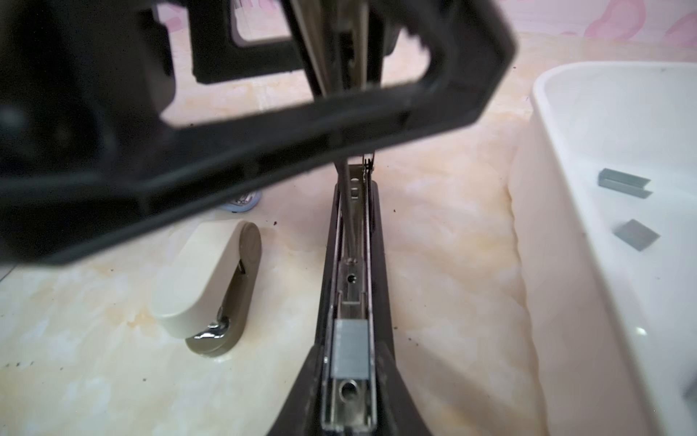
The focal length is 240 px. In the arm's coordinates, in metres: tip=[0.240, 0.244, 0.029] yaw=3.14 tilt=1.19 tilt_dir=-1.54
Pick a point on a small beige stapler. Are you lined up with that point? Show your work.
Small beige stapler: pixel (211, 287)
Going straight down, the gripper lands at: (343, 357)
Gap right in the image: about -0.056 m
Gap up in the image: about 0.024 m
Image right, in the arm's axes = (cos(yaw), sin(yaw)) = (cos(3.14), sin(3.14)) = (-1.000, 0.002)
Image up, in the arm's axes = (-sin(yaw), cos(yaw)) = (-0.002, -1.000)
Move = gap right * image right + gap up * image up = -0.056 * (-1.000, 0.002) + 0.024 * (-0.002, -1.000) = (0.056, -0.024) m
New position = tip + move = (0.240, 0.244) + (0.056, -0.024) = (0.296, 0.220) m
Distance to move = sqrt(0.056^2 + (-0.024)^2) = 0.061 m
Lined up (within 0.02 m)? 0.061 >= 0.02, so no
